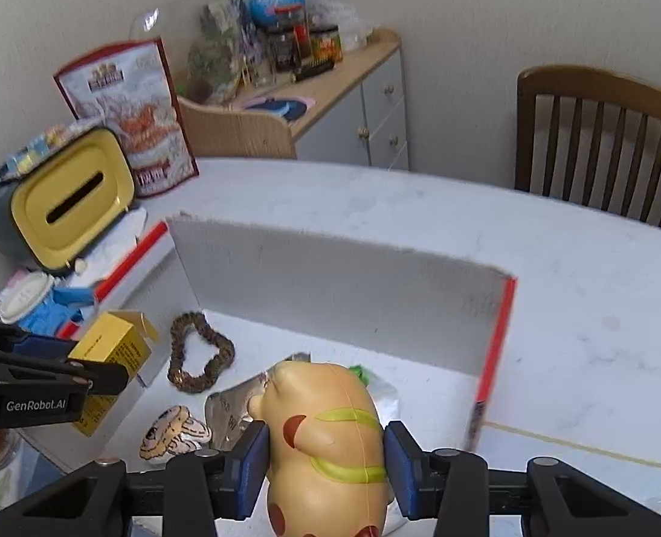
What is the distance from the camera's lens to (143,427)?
33.1 centimetres

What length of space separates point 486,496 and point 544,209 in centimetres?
47.1

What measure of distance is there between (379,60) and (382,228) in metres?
0.59

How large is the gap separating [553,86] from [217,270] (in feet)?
2.74

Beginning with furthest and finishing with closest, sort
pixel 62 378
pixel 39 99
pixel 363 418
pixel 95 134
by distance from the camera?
pixel 39 99
pixel 95 134
pixel 62 378
pixel 363 418

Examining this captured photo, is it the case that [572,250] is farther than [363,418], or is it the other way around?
[572,250]

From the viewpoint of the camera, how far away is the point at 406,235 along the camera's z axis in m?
0.47

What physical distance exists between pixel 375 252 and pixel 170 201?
1.343 feet

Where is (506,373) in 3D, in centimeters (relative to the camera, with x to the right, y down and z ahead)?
(13.8, 7.9, 32.8)

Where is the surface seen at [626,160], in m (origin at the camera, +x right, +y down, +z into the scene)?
(0.695, -0.276, 0.885)

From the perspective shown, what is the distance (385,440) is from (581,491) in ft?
0.21

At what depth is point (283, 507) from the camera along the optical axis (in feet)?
0.39

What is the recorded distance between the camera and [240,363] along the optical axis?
14.54 inches

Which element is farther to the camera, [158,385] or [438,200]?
[438,200]

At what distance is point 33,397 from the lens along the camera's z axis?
140 mm

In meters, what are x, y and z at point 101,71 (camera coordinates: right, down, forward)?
(-0.298, -0.271, 0.506)

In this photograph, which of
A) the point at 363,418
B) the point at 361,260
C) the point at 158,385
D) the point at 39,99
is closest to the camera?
the point at 363,418

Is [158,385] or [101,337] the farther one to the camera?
[158,385]

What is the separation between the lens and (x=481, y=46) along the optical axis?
3.132 ft

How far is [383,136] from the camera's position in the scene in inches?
39.90

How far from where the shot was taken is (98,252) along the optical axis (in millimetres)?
532

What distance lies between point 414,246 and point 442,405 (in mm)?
187

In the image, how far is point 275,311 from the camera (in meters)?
0.38
